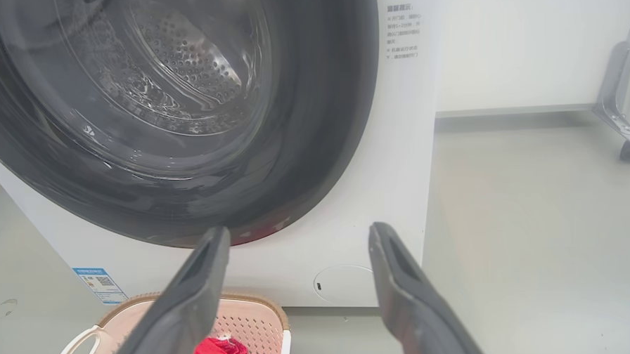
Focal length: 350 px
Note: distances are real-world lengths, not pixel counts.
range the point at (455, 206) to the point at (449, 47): 393 millimetres
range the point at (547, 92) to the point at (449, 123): 242 millimetres
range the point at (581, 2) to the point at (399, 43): 752 millimetres
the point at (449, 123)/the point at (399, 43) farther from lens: the point at (449, 123)
